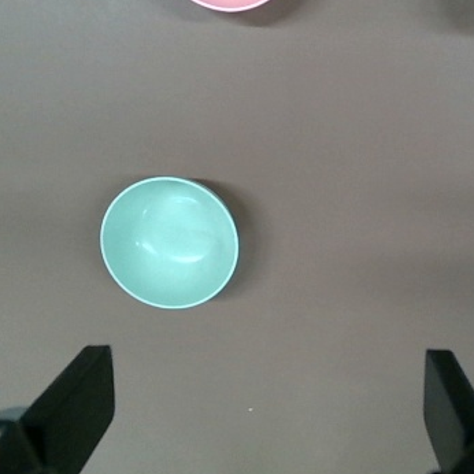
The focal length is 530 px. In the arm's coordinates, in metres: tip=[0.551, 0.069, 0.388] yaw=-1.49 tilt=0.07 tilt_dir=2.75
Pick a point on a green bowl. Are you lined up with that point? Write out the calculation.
Green bowl: at (170, 237)
Spot straight below the gripper: (306, 159)
Gap right in the image: about -0.145 m
Gap up in the image: about -0.082 m
Image right, in the arm's axes = (cos(yaw), sin(yaw)) = (cos(-1.49), sin(-1.49)) = (0.081, -0.997)
Image up, in the arm's axes = (-sin(yaw), cos(yaw)) = (0.997, 0.081)
Move = gap right * image right + gap up * image up = -0.145 * (0.081, -0.997) + (-0.082) * (0.997, 0.081) = (-0.093, 0.138) m
Goal = tip + move = (0.551, 0.069) + (-0.093, 0.138) = (0.458, 0.207) m
Distance to move = sqrt((-0.093)^2 + 0.138^2) = 0.166 m
Lined up (within 0.02 m)? 0.166 >= 0.02, so no
